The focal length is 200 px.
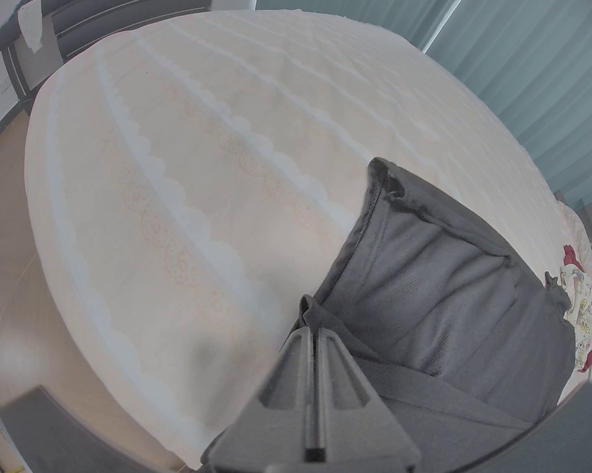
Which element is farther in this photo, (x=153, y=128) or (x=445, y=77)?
(x=445, y=77)

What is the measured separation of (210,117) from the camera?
14.9 centimetres

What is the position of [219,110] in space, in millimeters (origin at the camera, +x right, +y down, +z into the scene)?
(-71, -112, 154)

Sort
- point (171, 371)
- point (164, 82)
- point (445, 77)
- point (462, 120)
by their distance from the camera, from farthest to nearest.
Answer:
point (445, 77)
point (462, 120)
point (164, 82)
point (171, 371)

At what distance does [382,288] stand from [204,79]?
0.864ft

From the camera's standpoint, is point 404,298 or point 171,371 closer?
point 171,371

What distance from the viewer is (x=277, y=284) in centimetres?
11.1

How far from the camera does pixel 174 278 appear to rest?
0.326 ft

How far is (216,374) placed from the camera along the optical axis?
8.6 centimetres

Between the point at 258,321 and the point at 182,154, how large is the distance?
12.5 cm

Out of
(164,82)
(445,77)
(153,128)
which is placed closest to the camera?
(153,128)

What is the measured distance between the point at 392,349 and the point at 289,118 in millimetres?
203

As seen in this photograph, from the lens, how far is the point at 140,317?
3.44 inches

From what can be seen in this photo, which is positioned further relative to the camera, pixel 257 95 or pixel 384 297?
pixel 257 95

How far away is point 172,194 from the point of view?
0.12m

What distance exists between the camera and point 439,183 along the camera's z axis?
0.19m

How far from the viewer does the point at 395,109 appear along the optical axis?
232 millimetres

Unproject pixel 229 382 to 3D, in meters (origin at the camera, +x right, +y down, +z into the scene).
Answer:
(-0.035, 0.075, 0.086)

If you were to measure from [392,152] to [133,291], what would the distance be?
0.25 metres

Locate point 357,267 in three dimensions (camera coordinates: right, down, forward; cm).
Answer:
(3.8, 2.0, 12.0)

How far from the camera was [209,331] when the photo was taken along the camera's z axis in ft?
0.31

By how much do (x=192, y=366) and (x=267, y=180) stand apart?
0.398 feet

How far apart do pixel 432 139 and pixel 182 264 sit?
329mm
